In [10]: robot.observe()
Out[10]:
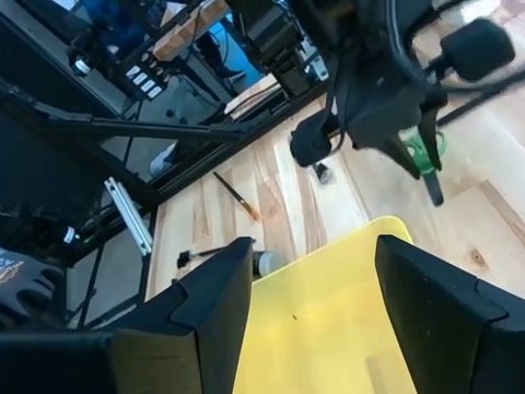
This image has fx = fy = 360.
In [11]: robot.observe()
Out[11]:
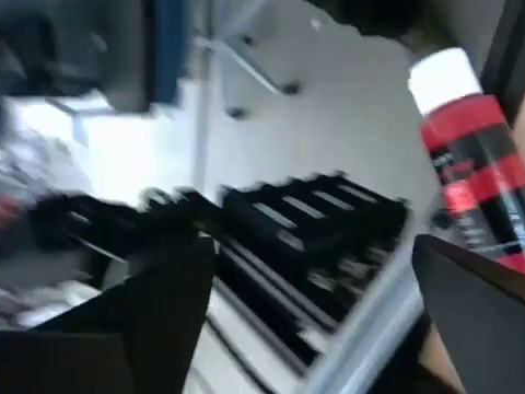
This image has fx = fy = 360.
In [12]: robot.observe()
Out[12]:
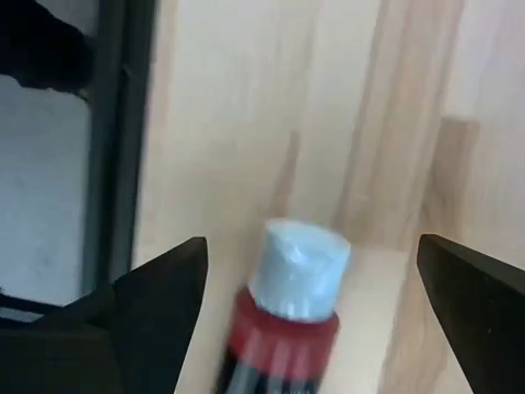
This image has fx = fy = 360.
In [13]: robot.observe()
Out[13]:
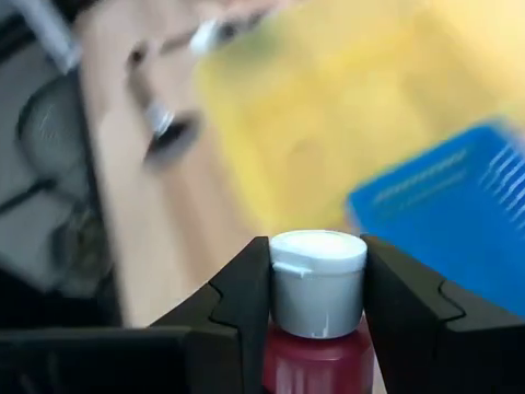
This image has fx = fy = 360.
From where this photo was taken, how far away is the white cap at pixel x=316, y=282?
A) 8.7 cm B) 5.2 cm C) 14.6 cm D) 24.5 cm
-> A
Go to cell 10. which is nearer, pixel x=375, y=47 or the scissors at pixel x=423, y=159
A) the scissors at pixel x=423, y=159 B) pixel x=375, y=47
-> B
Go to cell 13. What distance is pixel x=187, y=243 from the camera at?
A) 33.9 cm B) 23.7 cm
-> A
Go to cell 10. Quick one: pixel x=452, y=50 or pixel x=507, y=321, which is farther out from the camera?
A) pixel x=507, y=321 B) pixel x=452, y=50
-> B
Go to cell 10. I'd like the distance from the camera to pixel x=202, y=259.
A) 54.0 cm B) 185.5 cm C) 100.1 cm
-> A
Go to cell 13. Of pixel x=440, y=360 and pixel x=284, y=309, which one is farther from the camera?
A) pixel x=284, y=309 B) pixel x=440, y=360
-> A
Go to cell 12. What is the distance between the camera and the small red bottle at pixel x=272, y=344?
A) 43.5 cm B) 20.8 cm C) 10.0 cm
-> C
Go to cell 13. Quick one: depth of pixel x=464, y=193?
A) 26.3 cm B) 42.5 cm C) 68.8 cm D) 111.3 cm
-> A
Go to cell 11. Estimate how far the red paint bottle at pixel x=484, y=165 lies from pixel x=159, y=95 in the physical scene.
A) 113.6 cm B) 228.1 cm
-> A
